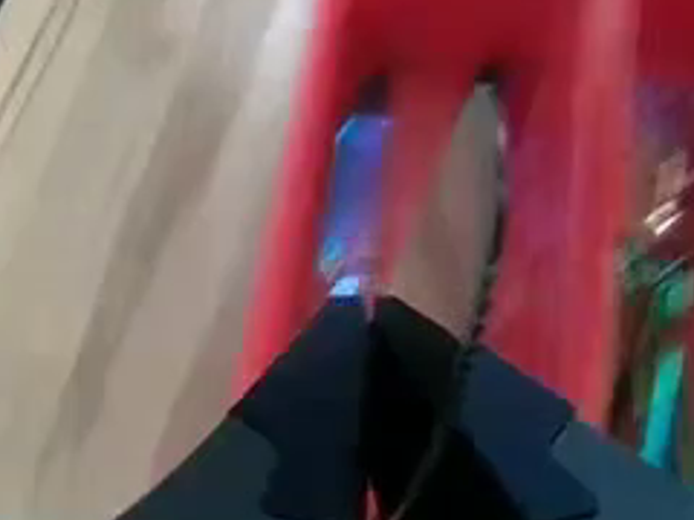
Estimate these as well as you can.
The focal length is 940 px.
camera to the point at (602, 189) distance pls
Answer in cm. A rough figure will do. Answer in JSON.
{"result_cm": 32}
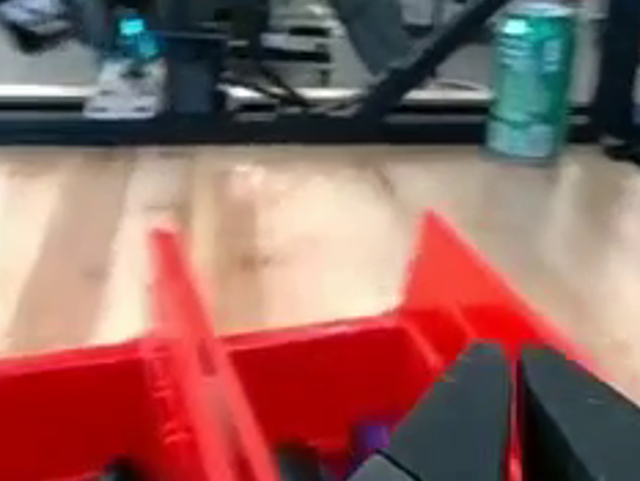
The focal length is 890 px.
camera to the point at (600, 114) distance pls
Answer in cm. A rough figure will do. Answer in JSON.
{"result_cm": 79}
